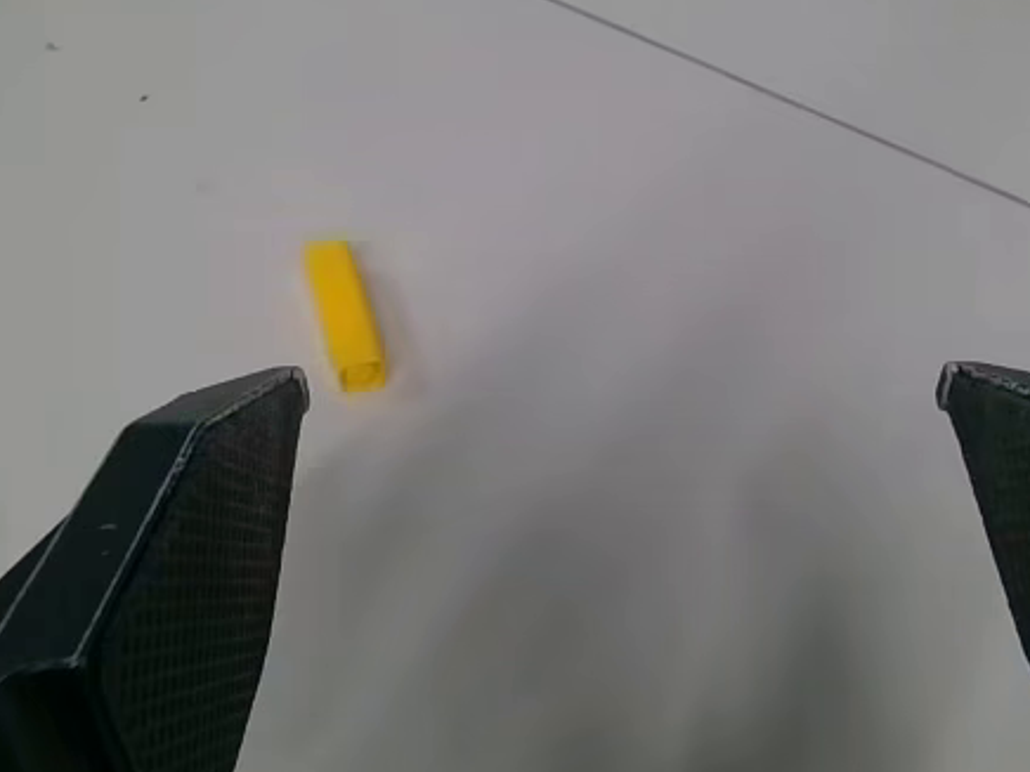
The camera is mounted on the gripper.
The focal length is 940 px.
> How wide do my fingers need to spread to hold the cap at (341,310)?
11 mm.
